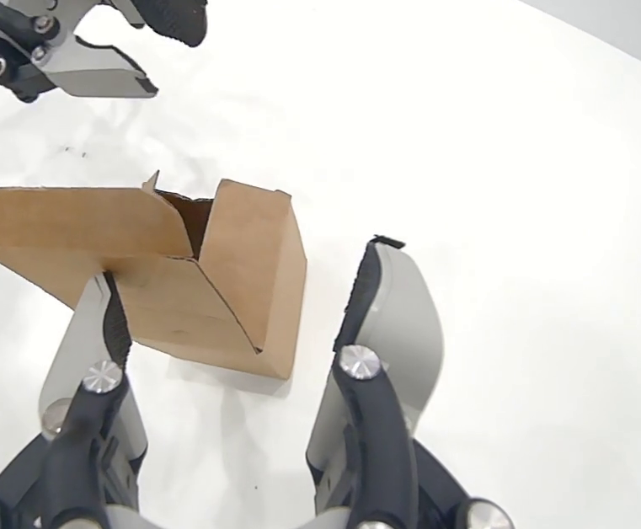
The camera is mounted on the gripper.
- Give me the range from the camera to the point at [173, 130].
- The point at [173, 130] sits about 33.3cm away.
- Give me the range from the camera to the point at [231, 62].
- The point at [231, 62] sits about 35.4cm away.
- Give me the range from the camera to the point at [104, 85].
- The point at [104, 85] sits about 15.6cm away.
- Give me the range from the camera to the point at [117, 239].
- The point at [117, 239] sits about 9.4cm away.
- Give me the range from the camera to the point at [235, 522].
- The point at [235, 522] sits about 21.7cm away.
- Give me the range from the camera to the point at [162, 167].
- The point at [162, 167] sits about 31.8cm away.
